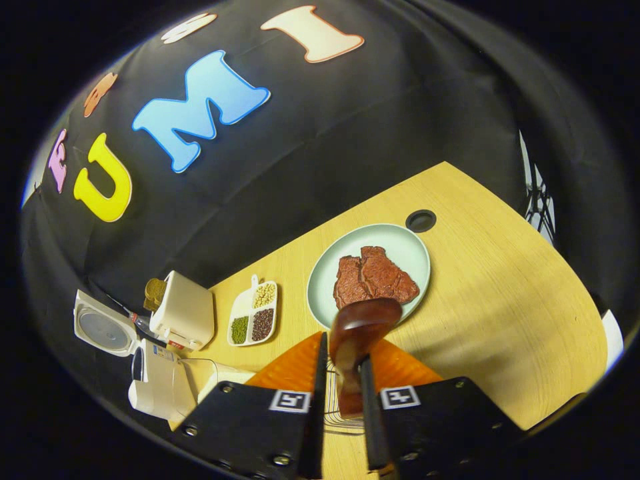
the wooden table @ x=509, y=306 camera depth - 156 mm.
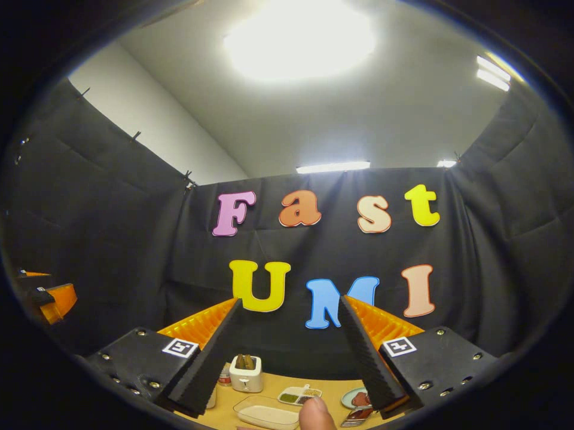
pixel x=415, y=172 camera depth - 1010 mm.
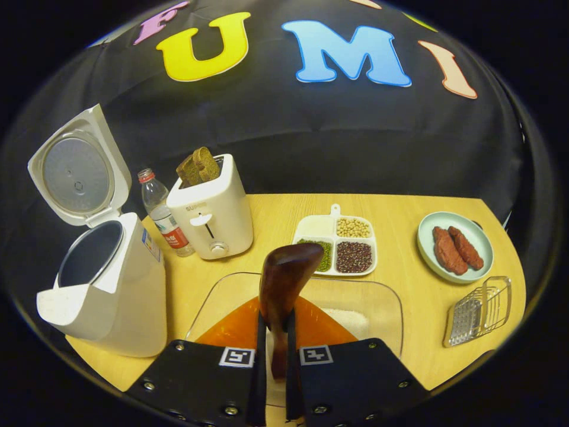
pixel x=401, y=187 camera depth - 542 mm.
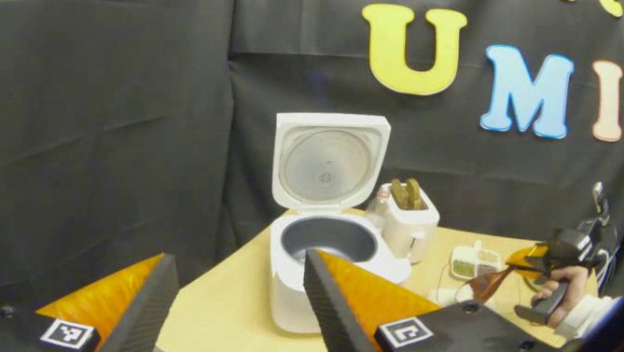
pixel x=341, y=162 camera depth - 715 mm.
